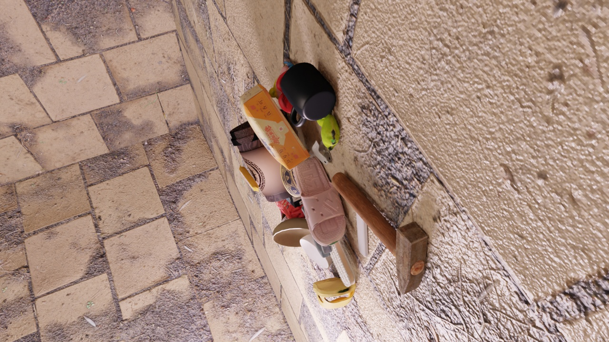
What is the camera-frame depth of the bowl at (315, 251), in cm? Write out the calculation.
Edges: (301, 238), (330, 265)
Actual size across the line of sight ≈ 11.6 cm
Size in the image = sqrt((330 - 301)^2 + (265 - 238)^2) = 40 px
Focal length ≈ 440 px
Distance = focal length * actual size / size in the image = 440 * 11.6 / 40 = 127.6 cm
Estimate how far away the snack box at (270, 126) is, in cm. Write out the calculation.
Edges: (246, 91), (297, 165)
Actual size across the line of sight ≈ 22.0 cm
Size in the image = sqrt((297 - 246)^2 + (165 - 91)^2) = 90 px
Distance = focal length * actual size / size in the image = 440 * 22.0 / 90 = 107.6 cm
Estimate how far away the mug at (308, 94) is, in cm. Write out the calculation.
Edges: (298, 63), (318, 120)
Actual size across the line of sight ≈ 12.2 cm
Size in the image = sqrt((318 - 298)^2 + (120 - 63)^2) = 60 px
Distance = focal length * actual size / size in the image = 440 * 12.2 / 60 = 89.5 cm
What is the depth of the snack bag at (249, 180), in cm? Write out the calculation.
Edges: (241, 166), (258, 191)
Actual size across the line of sight ≈ 8.7 cm
Size in the image = sqrt((258 - 241)^2 + (191 - 166)^2) = 30 px
Distance = focal length * actual size / size in the image = 440 * 8.7 / 30 = 127.6 cm
